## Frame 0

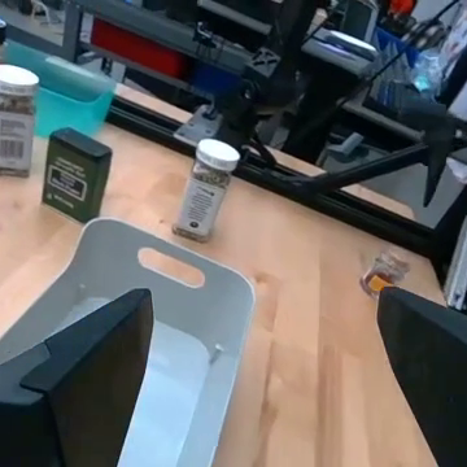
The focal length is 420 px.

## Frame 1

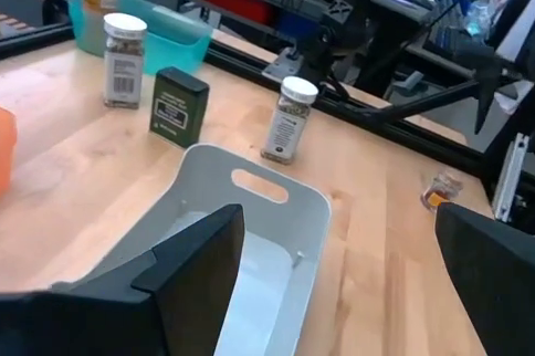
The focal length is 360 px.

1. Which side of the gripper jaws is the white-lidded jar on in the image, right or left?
Left.
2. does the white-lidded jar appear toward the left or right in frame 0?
Left.
